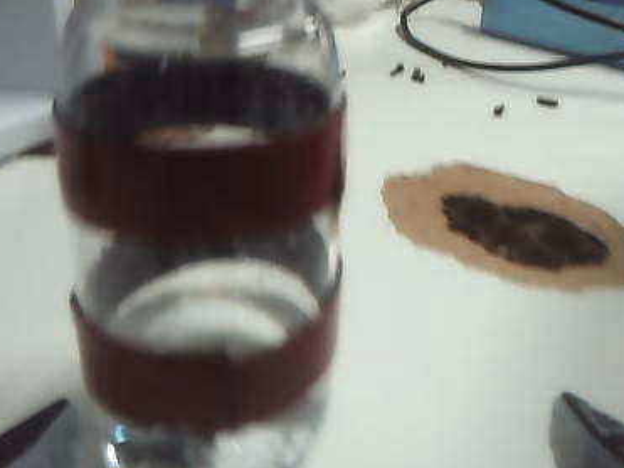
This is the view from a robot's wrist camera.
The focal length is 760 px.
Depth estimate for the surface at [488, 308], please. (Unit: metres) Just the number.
0.279

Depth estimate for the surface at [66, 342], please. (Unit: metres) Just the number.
0.266

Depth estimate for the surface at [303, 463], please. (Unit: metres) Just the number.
0.216

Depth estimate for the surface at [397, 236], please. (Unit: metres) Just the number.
0.322

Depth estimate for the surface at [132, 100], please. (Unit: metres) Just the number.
0.144

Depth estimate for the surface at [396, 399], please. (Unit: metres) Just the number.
0.238

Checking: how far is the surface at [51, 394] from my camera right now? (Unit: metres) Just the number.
0.242

